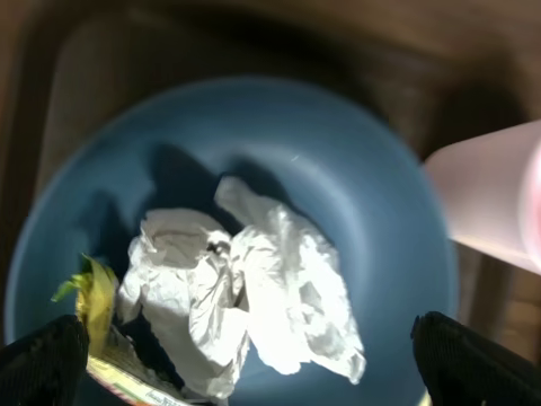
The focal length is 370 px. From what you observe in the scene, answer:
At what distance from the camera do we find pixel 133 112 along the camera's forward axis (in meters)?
0.143

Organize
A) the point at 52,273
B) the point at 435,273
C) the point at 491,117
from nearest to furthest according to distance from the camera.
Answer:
the point at 52,273 < the point at 435,273 < the point at 491,117

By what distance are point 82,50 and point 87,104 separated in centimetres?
2.7

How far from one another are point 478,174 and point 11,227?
0.231m

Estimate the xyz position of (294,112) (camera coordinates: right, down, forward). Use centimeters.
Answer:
(1.1, -4.3, 17.5)

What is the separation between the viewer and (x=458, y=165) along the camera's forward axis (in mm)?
202

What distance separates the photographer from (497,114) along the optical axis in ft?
0.812

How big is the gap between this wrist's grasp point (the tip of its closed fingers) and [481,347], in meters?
0.053

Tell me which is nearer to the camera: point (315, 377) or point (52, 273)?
point (52, 273)

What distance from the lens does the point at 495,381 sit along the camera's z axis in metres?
0.065

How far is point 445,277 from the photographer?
0.621ft

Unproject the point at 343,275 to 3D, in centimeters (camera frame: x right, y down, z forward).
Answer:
(4.3, 4.3, 22.1)

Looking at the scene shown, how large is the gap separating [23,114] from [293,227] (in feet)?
0.474

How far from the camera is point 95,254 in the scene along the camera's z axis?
176 millimetres

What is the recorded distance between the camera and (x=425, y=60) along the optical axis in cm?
23.1

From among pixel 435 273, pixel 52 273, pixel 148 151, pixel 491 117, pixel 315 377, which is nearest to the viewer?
pixel 52 273

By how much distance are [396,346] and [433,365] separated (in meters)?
0.128

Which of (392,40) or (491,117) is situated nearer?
(392,40)

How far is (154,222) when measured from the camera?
161 mm

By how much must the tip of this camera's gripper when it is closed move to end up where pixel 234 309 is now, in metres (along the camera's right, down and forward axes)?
(-0.009, 0.013, 0.066)

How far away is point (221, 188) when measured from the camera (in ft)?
0.640

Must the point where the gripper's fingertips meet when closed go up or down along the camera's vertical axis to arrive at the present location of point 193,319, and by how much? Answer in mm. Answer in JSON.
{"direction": "down", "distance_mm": 19}

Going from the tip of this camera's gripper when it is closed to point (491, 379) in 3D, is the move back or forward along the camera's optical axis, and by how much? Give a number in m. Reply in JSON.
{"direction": "back", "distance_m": 0.029}

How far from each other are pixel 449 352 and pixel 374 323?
14.1 cm

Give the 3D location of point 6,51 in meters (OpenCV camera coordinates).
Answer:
(-0.128, -0.073, 0.168)

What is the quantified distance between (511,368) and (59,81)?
204mm
